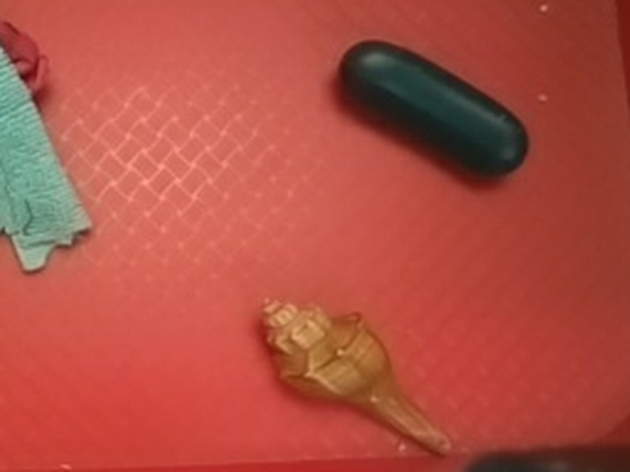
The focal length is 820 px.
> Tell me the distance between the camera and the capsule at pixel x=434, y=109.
29.9 centimeters
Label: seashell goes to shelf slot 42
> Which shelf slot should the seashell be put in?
The seashell should go in shelf slot 42.
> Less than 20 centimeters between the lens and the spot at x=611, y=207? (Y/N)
N
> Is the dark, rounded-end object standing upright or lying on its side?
Lying on its side
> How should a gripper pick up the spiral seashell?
Grip it gently around its wider body, avoiding the thin, pointed end.
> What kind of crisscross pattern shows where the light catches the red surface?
Woven
